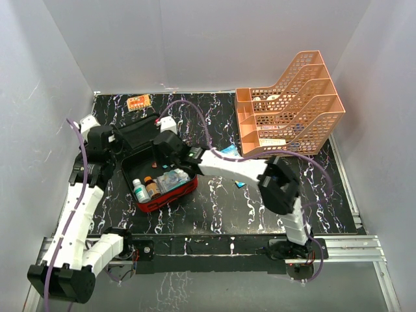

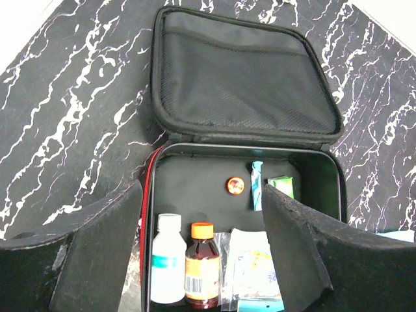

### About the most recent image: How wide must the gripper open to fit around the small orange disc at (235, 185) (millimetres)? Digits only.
28

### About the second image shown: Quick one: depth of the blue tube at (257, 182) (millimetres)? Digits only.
374

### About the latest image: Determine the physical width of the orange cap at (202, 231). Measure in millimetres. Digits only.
28

